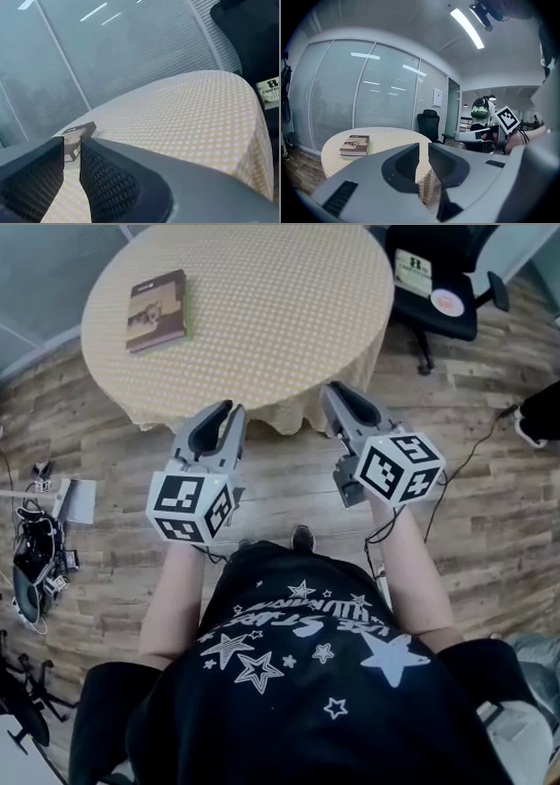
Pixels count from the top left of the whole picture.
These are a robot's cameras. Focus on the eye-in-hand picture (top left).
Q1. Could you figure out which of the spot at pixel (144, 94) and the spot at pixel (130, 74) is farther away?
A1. The spot at pixel (130, 74)

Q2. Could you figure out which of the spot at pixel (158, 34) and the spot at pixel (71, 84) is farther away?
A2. The spot at pixel (71, 84)

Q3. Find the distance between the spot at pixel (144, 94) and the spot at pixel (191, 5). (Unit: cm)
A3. 68.4 centimetres

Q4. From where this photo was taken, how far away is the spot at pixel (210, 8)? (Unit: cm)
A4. 96.3 centimetres

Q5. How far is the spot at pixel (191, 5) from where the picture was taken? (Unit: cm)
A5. 95.9 centimetres

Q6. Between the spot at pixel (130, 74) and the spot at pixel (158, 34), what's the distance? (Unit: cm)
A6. 36.3 centimetres

